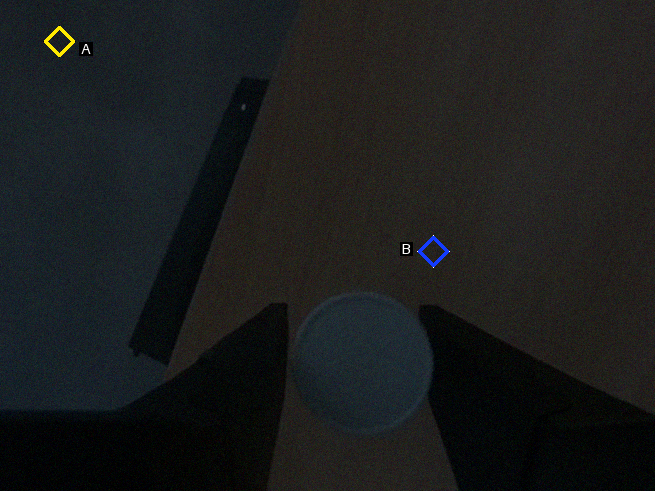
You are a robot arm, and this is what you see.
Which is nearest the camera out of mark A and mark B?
Mark B
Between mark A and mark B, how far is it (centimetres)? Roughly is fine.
131 cm
